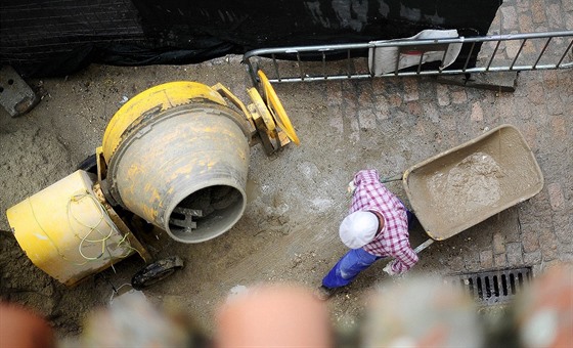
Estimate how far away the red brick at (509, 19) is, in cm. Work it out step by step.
Endpoints: (507, 6), (510, 31)
Real span ≈ 28.0 cm
Apparent span = √((510 - 507)² + (31 - 6)²) = 25 px
Focal length ≈ 700 px
Distance from the camera = focal length × real span / apparent span = 700 × 28.0 / 25 = 784.0 cm
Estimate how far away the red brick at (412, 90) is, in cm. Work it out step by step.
Endpoints: (411, 78), (411, 101)
Real span ≈ 24.2 cm
Apparent span = 101 - 78 = 23 px
Distance from the camera = focal length × real span / apparent span = 700 × 24.2 / 23 = 736.5 cm
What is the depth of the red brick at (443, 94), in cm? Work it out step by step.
Endpoints: (441, 85), (444, 106)
Real span ≈ 23.0 cm
Apparent span = √((444 - 441)² + (106 - 85)²) = 21 px
Distance from the camera = focal length × real span / apparent span = 700 × 23.0 / 21 = 766.7 cm
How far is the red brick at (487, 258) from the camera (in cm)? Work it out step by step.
Endpoints: (486, 250), (486, 268)
Real span ≈ 17.8 cm
Apparent span = 268 - 250 = 18 px
Distance from the camera = focal length × real span / apparent span = 700 × 17.8 / 18 = 692.2 cm
